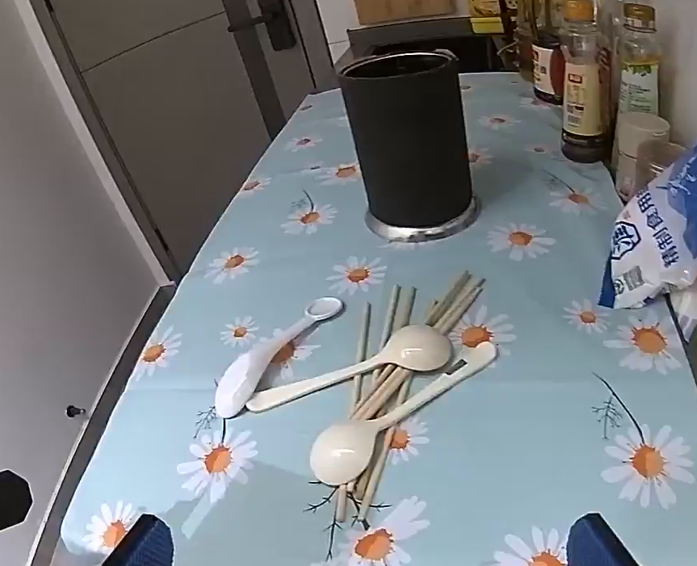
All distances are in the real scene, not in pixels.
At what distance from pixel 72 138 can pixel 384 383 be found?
5.765ft

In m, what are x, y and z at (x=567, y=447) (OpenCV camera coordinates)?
(0.136, 0.097, 0.273)

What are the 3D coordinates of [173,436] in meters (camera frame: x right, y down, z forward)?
(-0.137, 0.114, 0.354)

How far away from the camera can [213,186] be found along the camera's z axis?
1.750m

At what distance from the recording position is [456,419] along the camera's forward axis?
31.1 cm

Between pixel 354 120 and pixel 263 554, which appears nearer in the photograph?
pixel 263 554

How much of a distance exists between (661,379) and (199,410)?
34.9cm

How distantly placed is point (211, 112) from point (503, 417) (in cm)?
152.4

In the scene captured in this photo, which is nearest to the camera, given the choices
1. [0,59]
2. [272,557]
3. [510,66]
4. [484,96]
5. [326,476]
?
[272,557]

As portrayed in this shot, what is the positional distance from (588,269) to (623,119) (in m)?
0.166

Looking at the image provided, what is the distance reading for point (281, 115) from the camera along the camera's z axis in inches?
60.38

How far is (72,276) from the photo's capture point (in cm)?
159.8

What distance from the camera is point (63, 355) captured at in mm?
1525

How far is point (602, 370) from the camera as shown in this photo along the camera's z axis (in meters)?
0.312

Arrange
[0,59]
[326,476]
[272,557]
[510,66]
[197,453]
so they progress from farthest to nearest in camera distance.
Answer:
[0,59] > [510,66] > [197,453] > [326,476] > [272,557]

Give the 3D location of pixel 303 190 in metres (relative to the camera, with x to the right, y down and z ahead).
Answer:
(-0.056, -0.116, 0.615)

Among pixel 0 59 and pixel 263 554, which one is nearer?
pixel 263 554

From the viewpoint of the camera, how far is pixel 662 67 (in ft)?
1.419

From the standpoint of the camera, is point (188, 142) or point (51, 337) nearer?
point (51, 337)

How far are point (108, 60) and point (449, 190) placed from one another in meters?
1.504

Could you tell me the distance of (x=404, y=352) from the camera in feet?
1.131

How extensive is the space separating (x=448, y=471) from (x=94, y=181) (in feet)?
6.050

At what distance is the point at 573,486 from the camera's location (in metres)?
0.252
